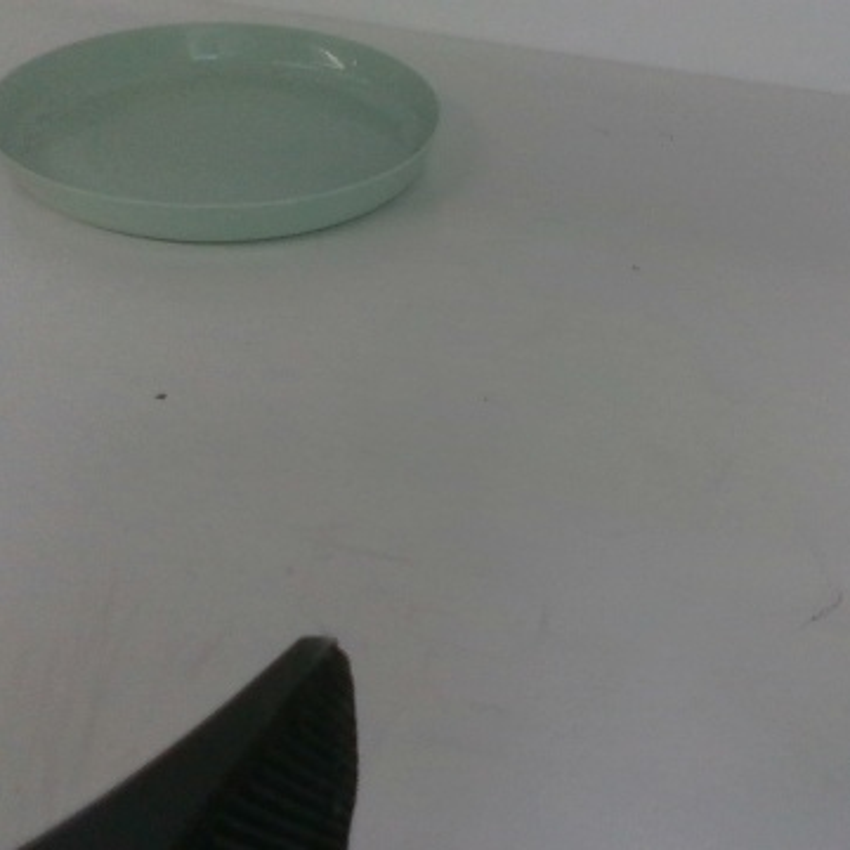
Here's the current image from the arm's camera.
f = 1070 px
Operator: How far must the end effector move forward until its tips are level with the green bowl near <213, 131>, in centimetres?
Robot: 39.4 cm
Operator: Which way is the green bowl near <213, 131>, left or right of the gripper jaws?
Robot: left
